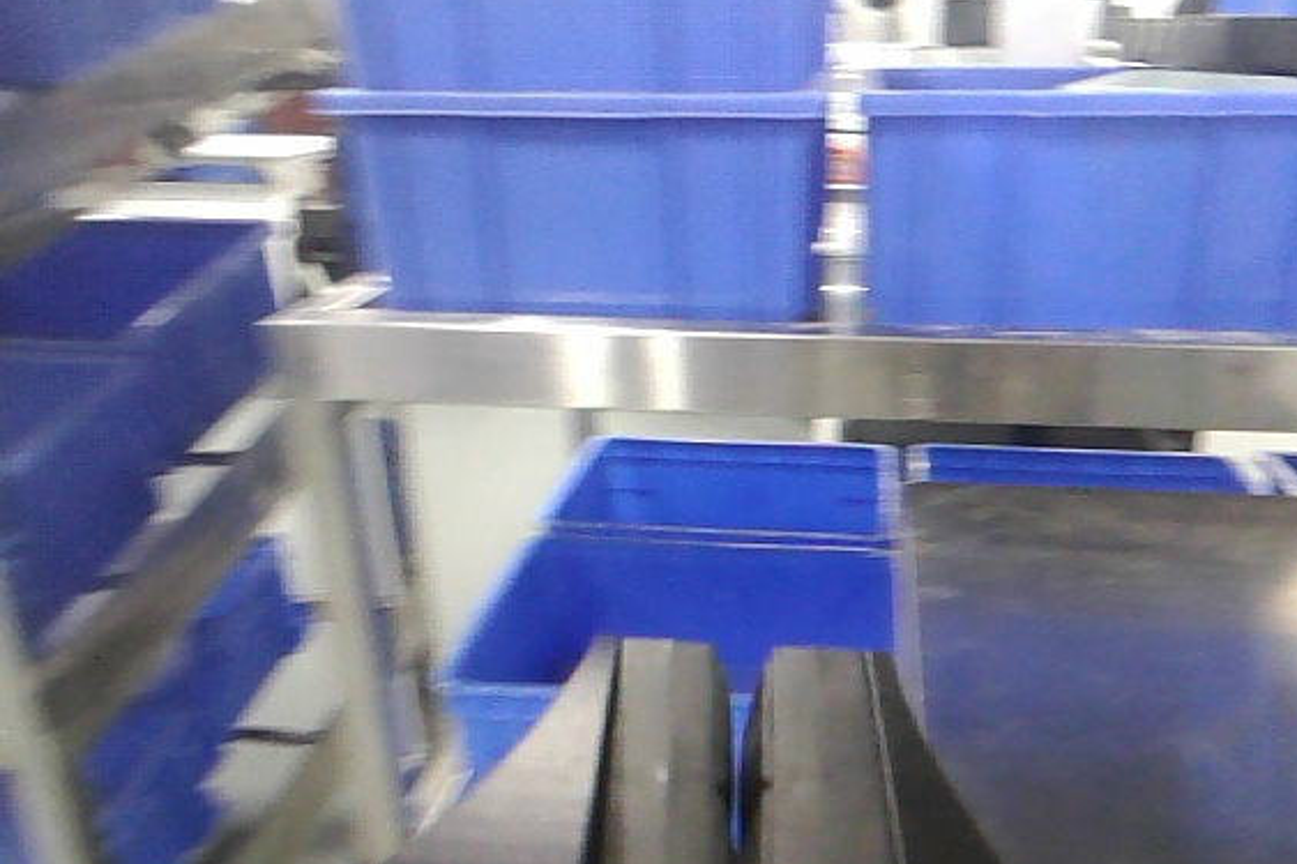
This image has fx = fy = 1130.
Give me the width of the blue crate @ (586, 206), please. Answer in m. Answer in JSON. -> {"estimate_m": 0.151}
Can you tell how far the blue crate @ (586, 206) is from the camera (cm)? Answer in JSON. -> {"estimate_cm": 78.7}
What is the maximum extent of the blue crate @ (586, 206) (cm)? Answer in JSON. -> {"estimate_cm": 33.3}
